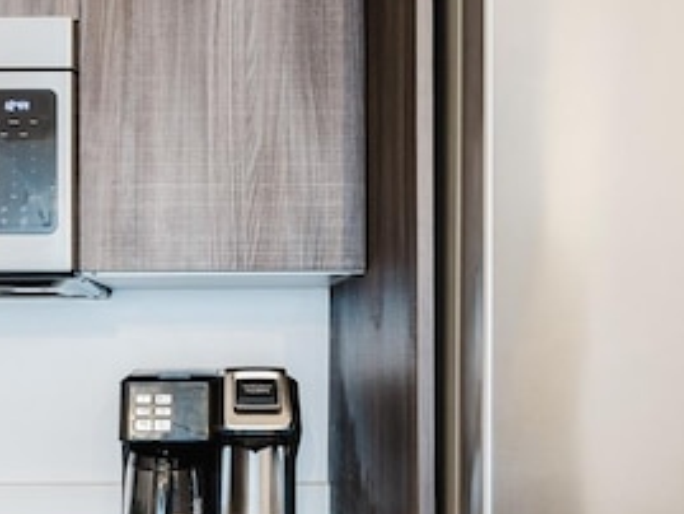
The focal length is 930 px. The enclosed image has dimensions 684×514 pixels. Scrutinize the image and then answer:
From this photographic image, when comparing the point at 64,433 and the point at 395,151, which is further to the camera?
the point at 64,433

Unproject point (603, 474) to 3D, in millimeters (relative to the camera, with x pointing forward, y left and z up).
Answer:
(925, -249, -211)

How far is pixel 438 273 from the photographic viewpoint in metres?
1.04

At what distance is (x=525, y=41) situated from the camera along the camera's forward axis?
3.15 feet

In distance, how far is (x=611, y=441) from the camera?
93 cm

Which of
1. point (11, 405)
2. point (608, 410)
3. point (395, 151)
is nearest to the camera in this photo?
point (608, 410)

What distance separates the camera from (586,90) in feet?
3.16

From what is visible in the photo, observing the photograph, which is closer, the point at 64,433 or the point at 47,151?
the point at 47,151

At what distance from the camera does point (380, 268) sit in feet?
3.99

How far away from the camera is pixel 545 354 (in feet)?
3.05

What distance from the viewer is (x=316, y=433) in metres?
1.62

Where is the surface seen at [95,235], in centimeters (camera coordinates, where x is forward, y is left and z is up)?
(125, 34, 3)

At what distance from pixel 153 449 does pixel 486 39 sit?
70 cm

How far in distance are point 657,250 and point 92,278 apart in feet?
2.56

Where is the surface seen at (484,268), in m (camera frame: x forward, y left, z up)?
(0.93, -0.13, -0.01)

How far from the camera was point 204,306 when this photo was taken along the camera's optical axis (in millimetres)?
1608

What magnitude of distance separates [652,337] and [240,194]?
1.87ft

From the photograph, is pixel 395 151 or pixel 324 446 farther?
pixel 324 446

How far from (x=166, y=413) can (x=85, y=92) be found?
452 mm

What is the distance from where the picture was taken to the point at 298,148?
1.29 metres

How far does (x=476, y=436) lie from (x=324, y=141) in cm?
52

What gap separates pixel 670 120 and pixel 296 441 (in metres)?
0.65

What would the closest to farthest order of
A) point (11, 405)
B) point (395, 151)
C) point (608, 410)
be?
point (608, 410) → point (395, 151) → point (11, 405)
